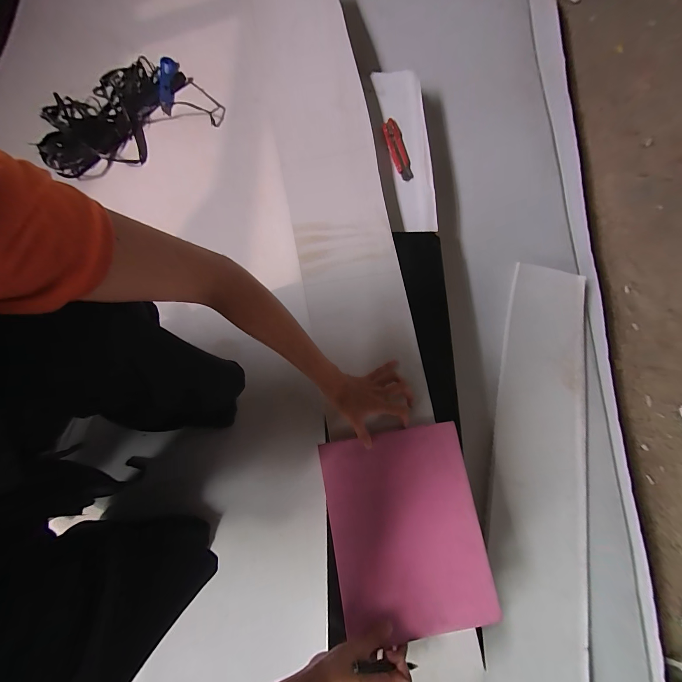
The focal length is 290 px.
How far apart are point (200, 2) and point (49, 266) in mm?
1003

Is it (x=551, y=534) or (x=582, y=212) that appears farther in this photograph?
(x=582, y=212)

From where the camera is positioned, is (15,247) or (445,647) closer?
(15,247)

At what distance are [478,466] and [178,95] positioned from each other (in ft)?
3.337

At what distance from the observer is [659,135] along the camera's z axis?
31.05 inches

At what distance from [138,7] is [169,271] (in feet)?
3.375

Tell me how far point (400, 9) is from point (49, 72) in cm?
91.8

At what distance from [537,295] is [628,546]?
1.549 ft

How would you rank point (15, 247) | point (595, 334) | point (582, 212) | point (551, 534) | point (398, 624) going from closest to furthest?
point (15, 247)
point (398, 624)
point (551, 534)
point (595, 334)
point (582, 212)

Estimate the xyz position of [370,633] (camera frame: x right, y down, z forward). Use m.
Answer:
(0.038, 0.378, 0.376)

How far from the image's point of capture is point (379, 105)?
0.626 metres

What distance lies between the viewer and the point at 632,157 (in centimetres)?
78.3

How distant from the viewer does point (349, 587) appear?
40.1 cm

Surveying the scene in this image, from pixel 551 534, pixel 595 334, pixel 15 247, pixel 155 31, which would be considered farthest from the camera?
pixel 155 31

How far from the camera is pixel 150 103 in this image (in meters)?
0.665

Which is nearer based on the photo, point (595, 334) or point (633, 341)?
point (595, 334)

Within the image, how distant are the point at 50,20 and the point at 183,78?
46.2cm

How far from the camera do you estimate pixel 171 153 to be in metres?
0.659

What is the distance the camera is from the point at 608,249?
718 mm

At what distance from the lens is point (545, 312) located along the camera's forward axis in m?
0.591

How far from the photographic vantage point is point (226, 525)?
0.503 m

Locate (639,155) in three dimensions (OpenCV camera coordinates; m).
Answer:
(0.803, -0.497, 0.782)

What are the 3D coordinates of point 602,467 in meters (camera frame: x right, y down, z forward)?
(0.494, 0.239, 0.549)
